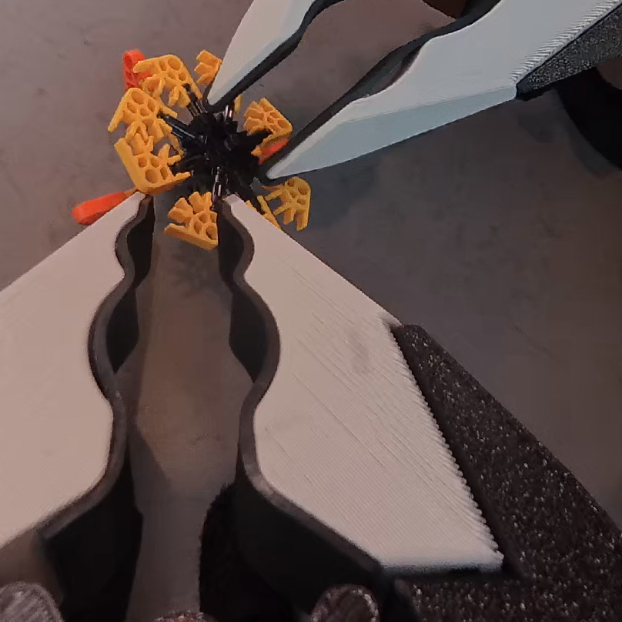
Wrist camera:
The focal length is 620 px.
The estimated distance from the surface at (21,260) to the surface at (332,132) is 85 millimeters.
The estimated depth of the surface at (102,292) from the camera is 98 millimeters.
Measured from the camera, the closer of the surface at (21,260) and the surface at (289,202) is the surface at (21,260).
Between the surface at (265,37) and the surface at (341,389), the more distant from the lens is the surface at (265,37).
